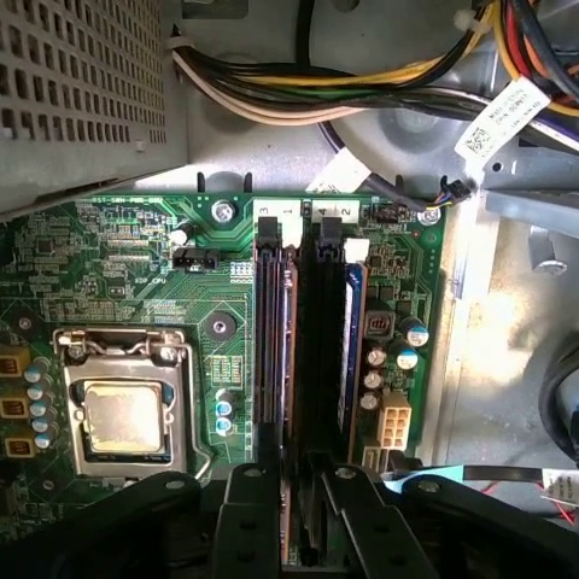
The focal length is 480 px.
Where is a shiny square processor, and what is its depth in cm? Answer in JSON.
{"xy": [123, 410], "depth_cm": 18.7}
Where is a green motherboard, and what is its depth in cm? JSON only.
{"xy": [94, 262], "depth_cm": 17.5}
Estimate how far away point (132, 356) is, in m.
0.182
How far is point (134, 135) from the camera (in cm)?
9.9
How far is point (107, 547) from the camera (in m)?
0.084
